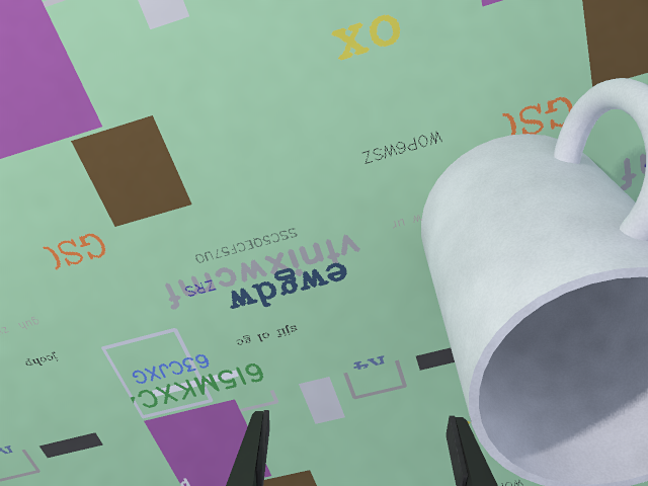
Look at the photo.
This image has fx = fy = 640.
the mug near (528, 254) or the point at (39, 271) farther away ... the point at (39, 271)
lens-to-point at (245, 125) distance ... 10.4 in
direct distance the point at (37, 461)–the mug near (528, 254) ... 11.8 in
